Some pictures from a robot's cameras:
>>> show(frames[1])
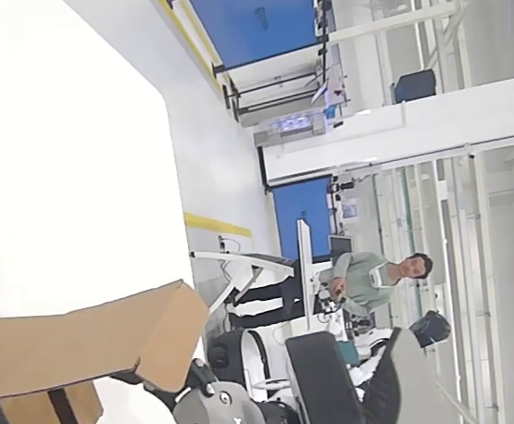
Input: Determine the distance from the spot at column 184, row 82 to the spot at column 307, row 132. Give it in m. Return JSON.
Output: {"estimate_m": 2.67}
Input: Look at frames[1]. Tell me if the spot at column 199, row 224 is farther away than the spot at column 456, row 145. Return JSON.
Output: {"estimate": false}
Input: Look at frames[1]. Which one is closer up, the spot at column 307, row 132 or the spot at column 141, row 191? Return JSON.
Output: {"estimate": "spot at column 141, row 191"}
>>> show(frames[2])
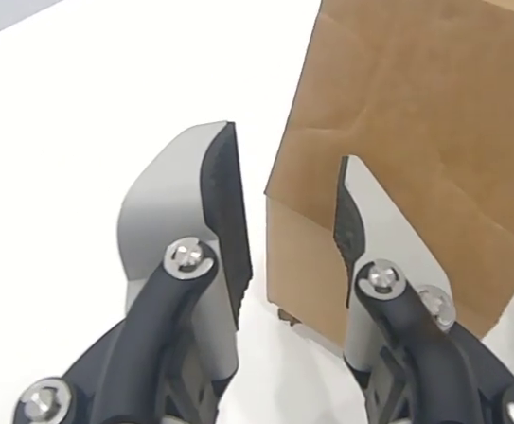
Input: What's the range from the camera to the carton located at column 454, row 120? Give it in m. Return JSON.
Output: {"estimate_m": 0.12}
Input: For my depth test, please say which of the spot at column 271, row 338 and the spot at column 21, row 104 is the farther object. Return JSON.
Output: {"estimate": "spot at column 21, row 104"}
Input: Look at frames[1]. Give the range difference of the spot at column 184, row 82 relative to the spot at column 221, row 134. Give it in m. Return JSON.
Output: {"estimate_m": -1.06}
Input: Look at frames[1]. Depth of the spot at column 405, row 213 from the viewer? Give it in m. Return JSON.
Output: {"estimate_m": 6.50}
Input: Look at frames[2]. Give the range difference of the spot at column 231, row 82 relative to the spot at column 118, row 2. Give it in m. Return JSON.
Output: {"estimate_m": -0.07}
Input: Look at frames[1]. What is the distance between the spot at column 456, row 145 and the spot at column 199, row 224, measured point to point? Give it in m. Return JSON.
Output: {"estimate_m": 3.20}
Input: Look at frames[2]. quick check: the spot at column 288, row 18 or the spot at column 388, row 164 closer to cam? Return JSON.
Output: {"estimate": "spot at column 388, row 164"}
